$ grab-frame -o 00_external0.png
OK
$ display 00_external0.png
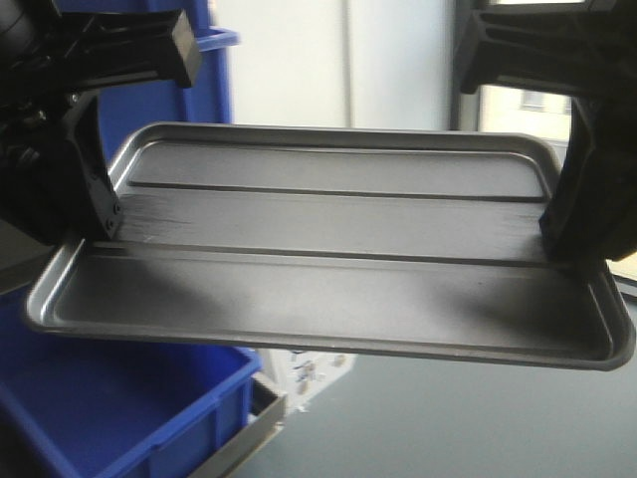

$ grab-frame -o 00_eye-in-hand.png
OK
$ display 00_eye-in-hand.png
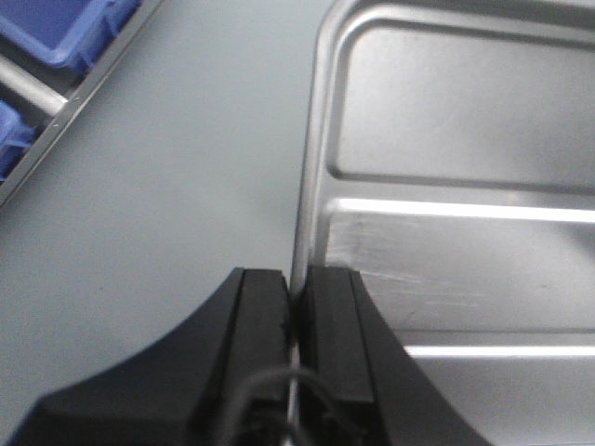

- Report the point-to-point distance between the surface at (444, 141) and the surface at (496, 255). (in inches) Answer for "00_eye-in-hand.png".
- About 1.5 inches.
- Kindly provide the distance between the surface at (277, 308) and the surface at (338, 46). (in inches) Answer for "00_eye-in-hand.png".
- About 2.5 inches.
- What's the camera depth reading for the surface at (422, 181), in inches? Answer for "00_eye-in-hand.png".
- About 5.0 inches.
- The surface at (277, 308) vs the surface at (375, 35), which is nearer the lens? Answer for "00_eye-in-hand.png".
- The surface at (277, 308).
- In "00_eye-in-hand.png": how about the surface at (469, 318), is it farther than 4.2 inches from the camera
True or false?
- True.
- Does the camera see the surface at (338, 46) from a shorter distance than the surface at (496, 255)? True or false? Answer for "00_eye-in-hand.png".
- True.
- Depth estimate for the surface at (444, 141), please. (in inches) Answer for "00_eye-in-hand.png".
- About 5.0 inches.
